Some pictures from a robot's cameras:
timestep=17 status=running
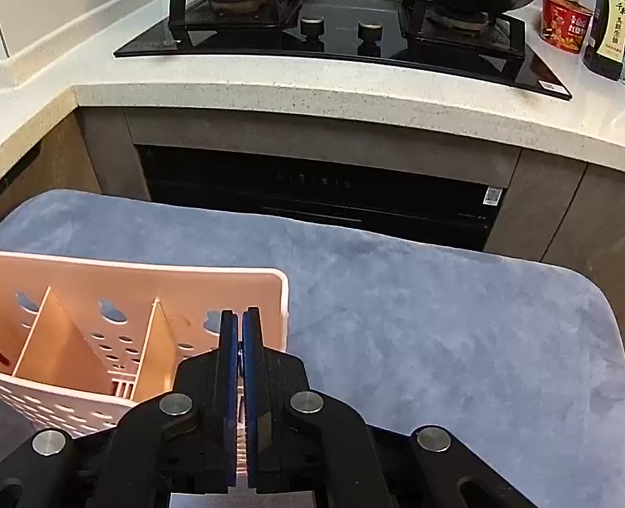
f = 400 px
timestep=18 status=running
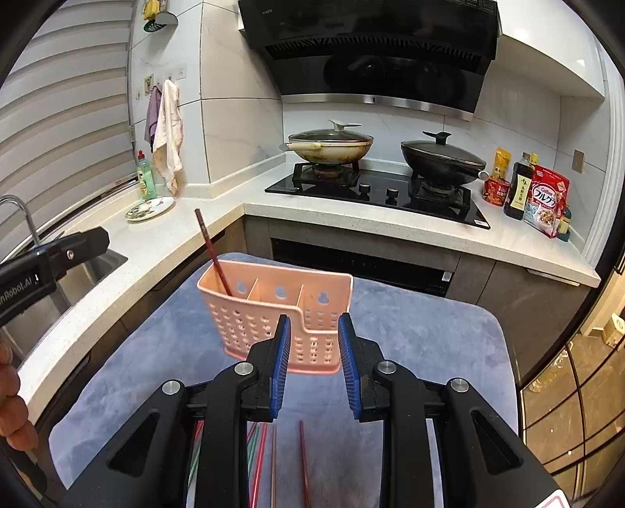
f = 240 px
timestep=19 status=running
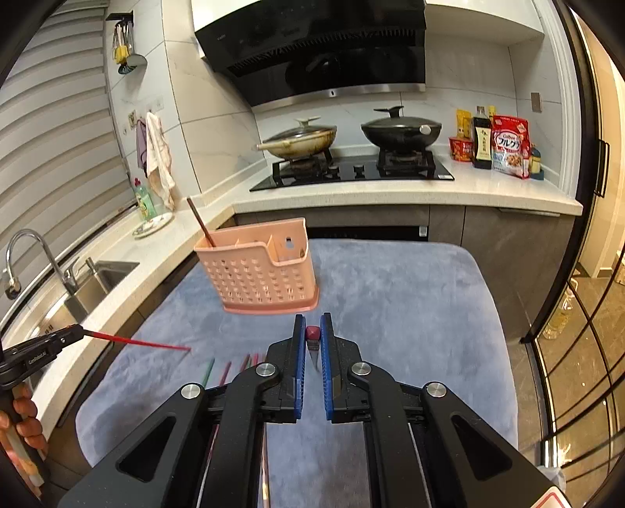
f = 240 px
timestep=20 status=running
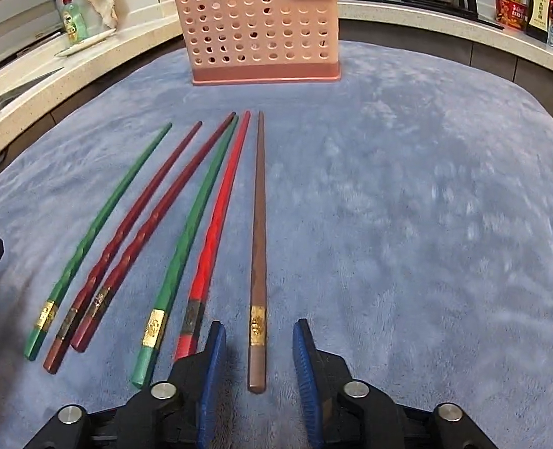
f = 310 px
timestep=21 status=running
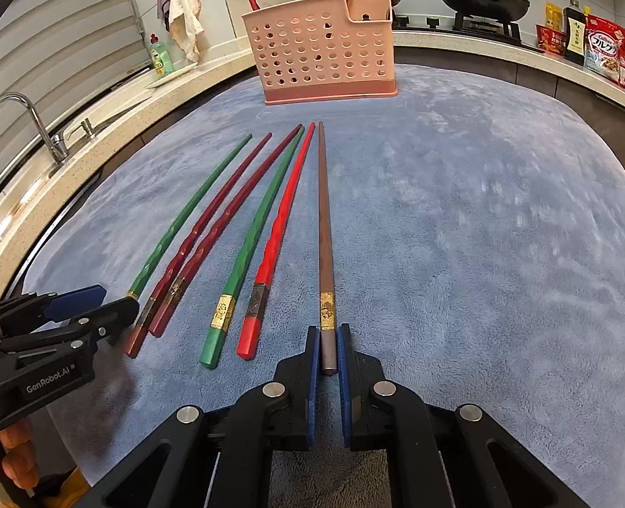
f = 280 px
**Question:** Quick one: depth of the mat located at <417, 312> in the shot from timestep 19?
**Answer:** Depth: 36.5 centimetres.

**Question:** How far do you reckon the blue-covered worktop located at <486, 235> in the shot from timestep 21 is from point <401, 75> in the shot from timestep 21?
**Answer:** Close to 37.4 centimetres.

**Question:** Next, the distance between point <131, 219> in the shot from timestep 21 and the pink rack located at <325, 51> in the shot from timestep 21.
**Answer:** Just about 28.8 centimetres.

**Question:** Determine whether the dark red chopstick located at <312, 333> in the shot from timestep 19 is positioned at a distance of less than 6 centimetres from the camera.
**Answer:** No

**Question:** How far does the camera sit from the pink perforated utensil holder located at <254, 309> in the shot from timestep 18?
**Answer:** 26.3 centimetres from the camera.

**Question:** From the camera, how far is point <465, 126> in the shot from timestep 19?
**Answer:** Depth: 85.8 centimetres.

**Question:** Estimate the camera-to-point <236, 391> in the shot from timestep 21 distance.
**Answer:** Point <236, 391> in the shot from timestep 21 sits about 11.3 centimetres away.

